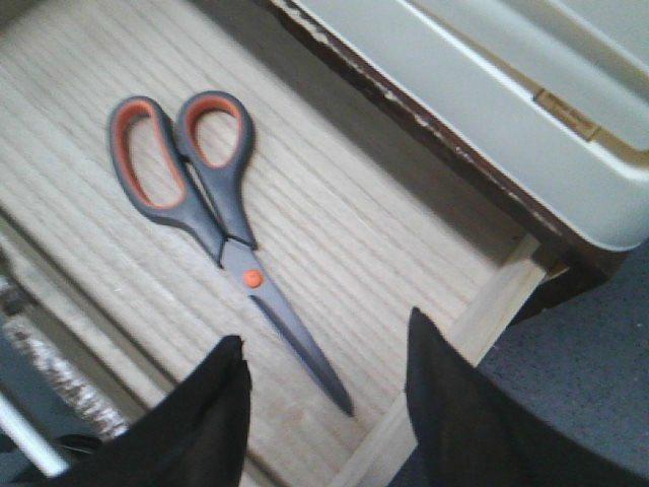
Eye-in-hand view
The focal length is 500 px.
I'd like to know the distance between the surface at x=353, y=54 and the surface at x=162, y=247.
13.5 cm
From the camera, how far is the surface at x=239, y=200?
26.1 cm
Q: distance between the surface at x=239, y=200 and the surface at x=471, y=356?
13.6 cm
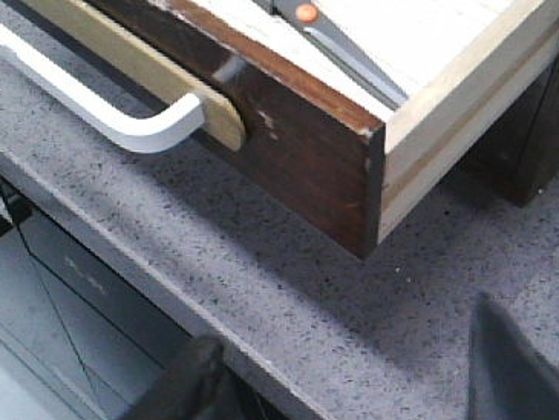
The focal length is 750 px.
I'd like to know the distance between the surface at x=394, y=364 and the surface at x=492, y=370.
28.9 cm
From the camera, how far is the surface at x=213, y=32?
26.0 cm
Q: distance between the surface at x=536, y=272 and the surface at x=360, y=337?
10.7 cm
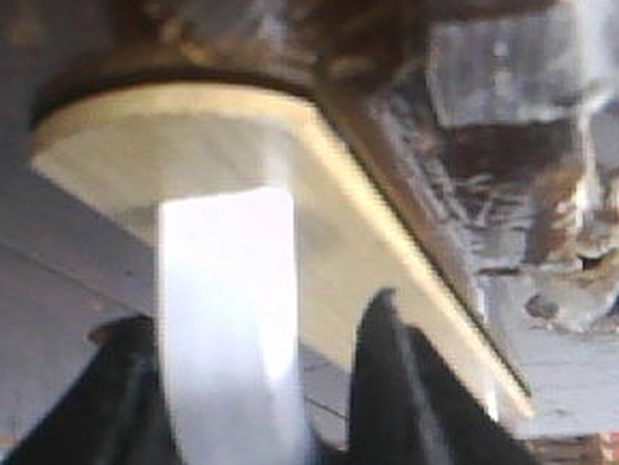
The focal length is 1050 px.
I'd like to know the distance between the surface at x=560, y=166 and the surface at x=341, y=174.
2.5 cm
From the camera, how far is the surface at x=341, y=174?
10.0 cm
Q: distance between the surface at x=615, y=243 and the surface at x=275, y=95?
6.6 cm
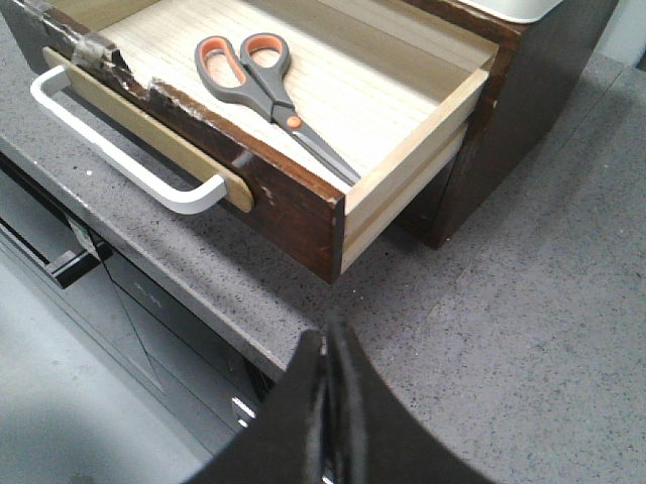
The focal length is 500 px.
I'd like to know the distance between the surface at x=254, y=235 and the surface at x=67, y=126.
17.7 cm
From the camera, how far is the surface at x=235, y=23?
43.6 cm
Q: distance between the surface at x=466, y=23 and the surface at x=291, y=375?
27.9 cm
